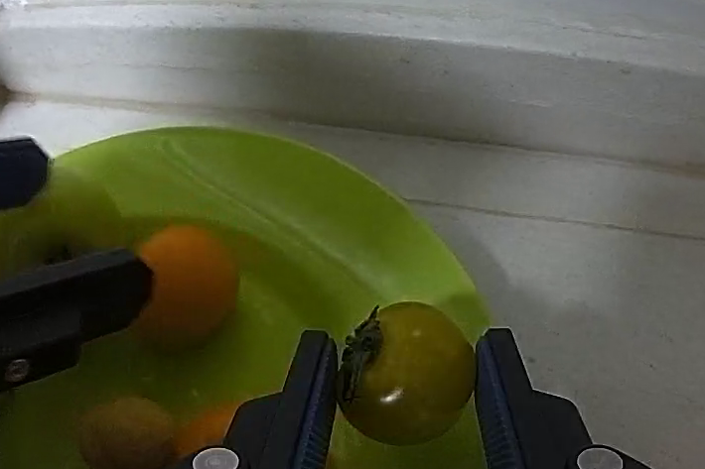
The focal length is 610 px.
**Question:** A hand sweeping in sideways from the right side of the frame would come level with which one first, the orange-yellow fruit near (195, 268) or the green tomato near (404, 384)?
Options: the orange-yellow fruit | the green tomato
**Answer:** the green tomato

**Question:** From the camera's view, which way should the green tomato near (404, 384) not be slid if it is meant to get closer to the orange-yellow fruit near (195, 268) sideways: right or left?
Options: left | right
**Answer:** right

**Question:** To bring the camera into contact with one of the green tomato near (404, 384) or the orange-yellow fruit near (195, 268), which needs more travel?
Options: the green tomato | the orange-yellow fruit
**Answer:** the orange-yellow fruit

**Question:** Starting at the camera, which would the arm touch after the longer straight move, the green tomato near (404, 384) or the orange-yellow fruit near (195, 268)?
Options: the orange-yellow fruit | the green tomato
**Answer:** the orange-yellow fruit

